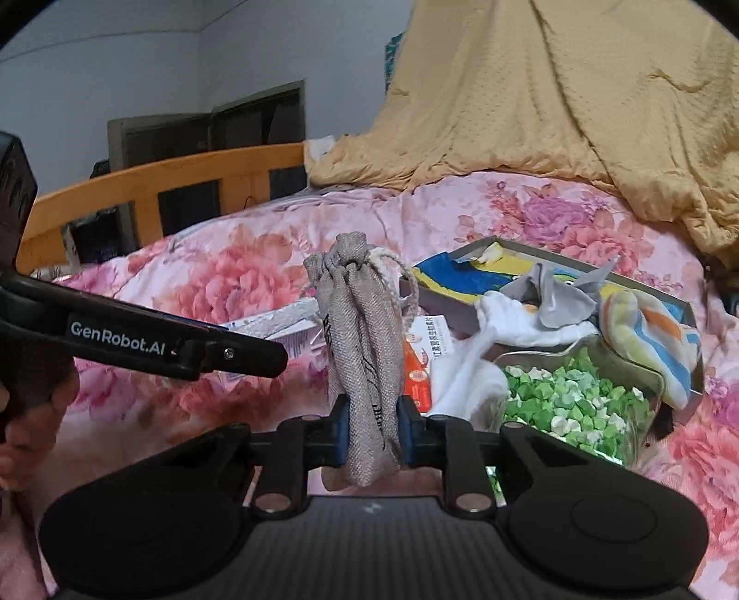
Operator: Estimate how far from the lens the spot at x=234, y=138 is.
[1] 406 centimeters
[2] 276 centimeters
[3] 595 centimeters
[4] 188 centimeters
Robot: 4
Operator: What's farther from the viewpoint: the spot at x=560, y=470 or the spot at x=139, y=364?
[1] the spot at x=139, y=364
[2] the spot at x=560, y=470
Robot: 1
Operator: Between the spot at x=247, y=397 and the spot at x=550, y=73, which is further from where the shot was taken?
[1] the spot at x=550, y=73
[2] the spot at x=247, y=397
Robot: 1
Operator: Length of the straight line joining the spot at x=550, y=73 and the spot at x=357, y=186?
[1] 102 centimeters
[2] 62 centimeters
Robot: 2
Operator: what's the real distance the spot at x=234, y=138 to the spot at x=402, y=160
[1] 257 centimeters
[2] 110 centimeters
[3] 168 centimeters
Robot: 3
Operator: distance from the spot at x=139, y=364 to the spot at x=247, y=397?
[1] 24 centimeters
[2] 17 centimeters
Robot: 2
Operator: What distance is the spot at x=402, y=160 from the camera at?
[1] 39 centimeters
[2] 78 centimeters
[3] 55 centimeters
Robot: 2
